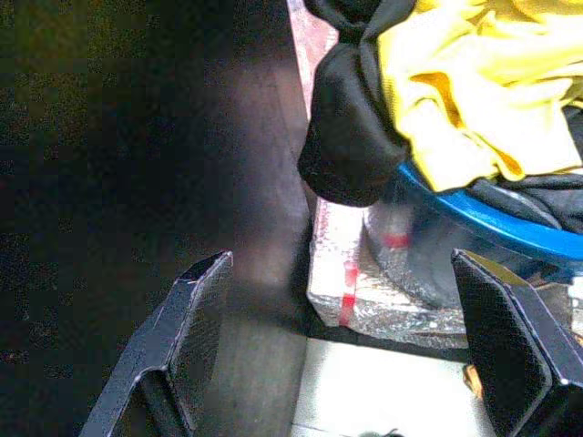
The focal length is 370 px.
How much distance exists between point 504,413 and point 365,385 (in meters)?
0.634

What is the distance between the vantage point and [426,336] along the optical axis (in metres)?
0.477

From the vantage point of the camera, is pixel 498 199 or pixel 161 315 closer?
pixel 161 315

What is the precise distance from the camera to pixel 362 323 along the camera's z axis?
1.598 ft

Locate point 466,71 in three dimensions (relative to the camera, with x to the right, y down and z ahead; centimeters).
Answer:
(8.4, -7.2, 17.8)

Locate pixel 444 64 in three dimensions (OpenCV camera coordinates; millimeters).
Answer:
(72, -74, 174)

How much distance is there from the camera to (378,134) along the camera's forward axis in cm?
17.8

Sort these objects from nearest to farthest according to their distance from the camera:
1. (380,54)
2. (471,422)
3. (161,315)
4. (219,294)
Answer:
1. (161,315)
2. (219,294)
3. (380,54)
4. (471,422)

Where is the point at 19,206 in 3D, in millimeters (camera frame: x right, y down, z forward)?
(-89, -5, 120)

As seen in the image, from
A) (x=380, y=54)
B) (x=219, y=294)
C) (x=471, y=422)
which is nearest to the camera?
(x=219, y=294)

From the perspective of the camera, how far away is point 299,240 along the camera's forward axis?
0.529 m

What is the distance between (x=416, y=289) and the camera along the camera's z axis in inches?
16.45

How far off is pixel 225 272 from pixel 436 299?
36.0cm

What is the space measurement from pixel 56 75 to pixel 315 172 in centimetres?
14.0

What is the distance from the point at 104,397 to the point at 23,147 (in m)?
0.094

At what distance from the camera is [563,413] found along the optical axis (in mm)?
69

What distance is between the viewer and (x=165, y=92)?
186 mm

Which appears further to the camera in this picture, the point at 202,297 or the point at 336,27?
the point at 336,27

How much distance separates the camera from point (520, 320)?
0.077 meters

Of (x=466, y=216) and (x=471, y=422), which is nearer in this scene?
(x=466, y=216)

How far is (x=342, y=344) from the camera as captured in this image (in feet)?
2.252

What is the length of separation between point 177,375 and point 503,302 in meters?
0.072

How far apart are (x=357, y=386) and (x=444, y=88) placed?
60.1 centimetres
